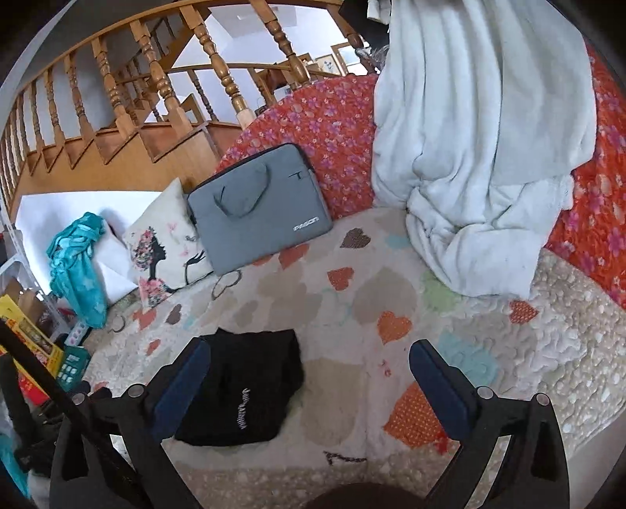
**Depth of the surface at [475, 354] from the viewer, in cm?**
~22 cm.

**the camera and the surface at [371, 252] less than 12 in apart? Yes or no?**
No.

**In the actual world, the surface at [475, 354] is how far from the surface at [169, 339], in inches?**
~26 in.

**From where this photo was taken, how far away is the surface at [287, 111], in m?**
~0.56 m.

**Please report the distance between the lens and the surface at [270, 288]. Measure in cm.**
~53 cm.

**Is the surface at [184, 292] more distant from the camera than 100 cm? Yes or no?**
No.

